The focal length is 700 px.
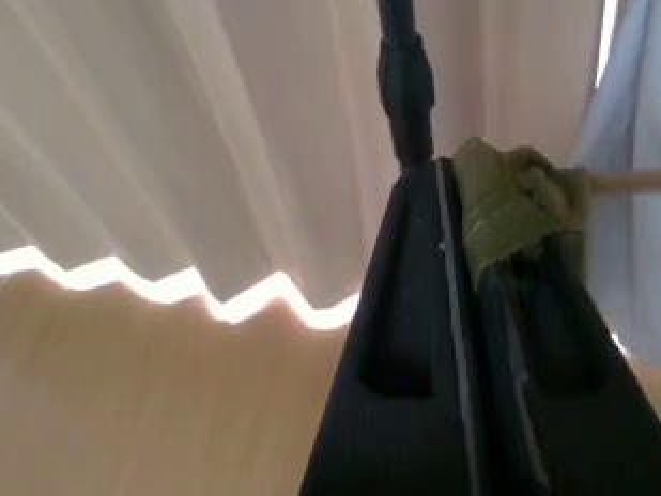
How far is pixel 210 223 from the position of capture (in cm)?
119.4

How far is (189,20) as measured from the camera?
31.35 inches

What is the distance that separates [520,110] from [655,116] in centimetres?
26.9

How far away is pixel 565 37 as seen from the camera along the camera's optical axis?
65.0cm

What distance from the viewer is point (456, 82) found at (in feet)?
2.501

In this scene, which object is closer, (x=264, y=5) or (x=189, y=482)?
(x=264, y=5)

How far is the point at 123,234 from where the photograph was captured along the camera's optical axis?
1296mm

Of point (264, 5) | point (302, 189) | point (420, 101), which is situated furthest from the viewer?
point (302, 189)

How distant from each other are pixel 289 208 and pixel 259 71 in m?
0.259

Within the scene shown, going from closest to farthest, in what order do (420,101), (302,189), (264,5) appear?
(420,101)
(264,5)
(302,189)

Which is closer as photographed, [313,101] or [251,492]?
[313,101]

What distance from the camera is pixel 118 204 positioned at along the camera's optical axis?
1.210 metres

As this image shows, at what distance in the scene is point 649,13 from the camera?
0.480 meters

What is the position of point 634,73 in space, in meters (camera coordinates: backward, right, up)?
(-0.541, 0.250, 0.144)

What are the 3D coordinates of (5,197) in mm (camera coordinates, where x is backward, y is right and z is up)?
(-1281, -571, 91)

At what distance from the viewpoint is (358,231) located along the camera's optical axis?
1.097m

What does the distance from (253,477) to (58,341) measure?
51.2 cm

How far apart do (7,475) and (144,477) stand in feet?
0.876

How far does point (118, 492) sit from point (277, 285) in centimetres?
44.9

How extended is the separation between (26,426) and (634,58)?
1.260 meters

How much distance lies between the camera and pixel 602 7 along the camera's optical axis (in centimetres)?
60.1

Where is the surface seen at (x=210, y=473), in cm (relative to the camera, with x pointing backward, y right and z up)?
(-123.7, -20.3, -38.7)

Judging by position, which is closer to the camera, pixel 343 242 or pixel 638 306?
pixel 638 306
